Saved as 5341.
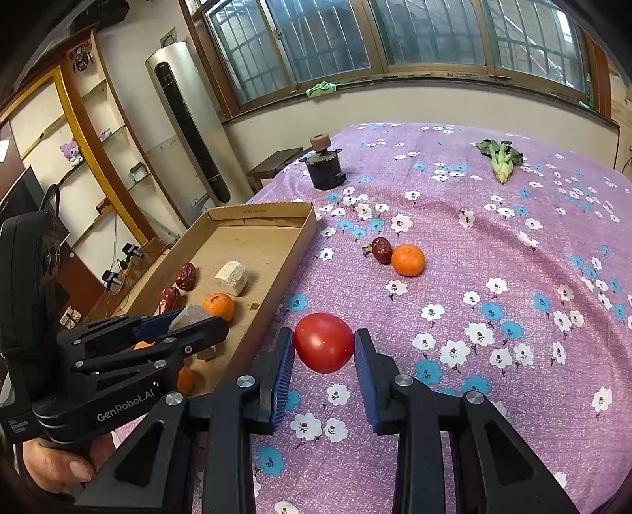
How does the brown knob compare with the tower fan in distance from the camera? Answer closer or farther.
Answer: Closer.
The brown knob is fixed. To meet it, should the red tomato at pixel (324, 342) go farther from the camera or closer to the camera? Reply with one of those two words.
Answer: Farther.
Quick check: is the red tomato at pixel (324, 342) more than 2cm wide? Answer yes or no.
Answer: Yes.
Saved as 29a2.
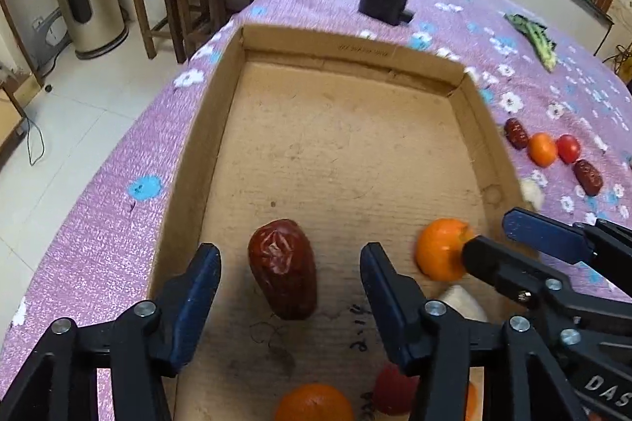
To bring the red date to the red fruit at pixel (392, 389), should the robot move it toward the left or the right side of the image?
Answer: Right.
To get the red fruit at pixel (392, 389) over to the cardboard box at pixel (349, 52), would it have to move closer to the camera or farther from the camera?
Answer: Farther.
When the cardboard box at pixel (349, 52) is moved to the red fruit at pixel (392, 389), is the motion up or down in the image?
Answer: Down.
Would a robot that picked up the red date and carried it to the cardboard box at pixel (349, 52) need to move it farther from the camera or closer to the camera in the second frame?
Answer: Farther.
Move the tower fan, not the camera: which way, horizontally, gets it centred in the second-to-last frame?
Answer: Right.
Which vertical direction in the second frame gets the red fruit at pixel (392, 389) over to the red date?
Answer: Up.
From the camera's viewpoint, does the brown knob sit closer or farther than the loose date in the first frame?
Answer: Farther.
